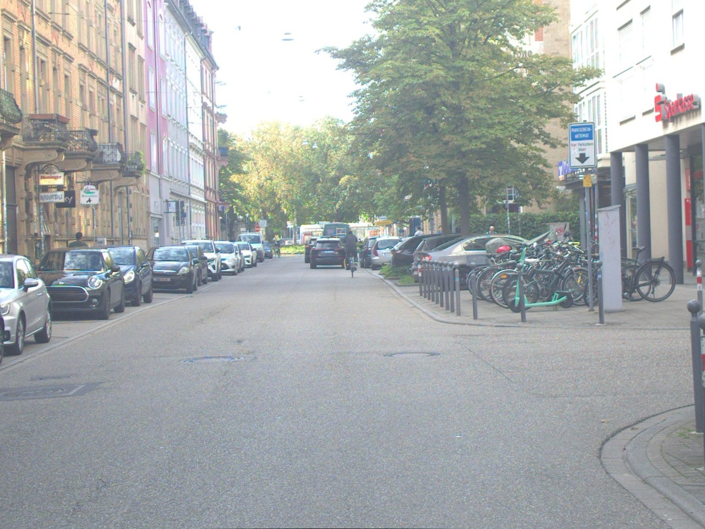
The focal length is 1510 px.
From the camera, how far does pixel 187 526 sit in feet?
26.2

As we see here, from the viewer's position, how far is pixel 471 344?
20.4m

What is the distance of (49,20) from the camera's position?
47.6 m

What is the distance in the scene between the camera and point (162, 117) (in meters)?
78.9

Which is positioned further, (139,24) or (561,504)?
(139,24)

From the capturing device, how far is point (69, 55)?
169 feet

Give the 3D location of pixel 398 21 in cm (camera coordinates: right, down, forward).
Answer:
(138, -716, 4484)

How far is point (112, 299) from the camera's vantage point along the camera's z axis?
98.5ft

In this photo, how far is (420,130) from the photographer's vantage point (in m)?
45.0

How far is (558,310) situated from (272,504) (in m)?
18.6

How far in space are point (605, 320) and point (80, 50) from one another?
33730mm

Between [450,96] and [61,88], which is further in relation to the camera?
[61,88]

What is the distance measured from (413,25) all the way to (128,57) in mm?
20931

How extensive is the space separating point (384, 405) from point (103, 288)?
1732cm

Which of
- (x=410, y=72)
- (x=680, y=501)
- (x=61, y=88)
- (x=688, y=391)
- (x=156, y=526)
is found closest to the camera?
(x=156, y=526)

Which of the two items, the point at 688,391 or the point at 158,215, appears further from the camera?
the point at 158,215

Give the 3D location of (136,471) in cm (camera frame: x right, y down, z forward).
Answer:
(-142, 136, 994)

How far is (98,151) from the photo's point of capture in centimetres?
5103

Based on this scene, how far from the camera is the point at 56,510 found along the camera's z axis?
8.59m

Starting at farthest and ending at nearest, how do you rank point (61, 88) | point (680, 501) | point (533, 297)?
point (61, 88) > point (533, 297) > point (680, 501)

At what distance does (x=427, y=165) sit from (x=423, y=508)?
36243 mm

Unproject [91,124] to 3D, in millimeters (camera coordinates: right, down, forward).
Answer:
(-9655, -5159, 55687)

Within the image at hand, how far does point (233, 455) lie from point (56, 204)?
38.1 metres
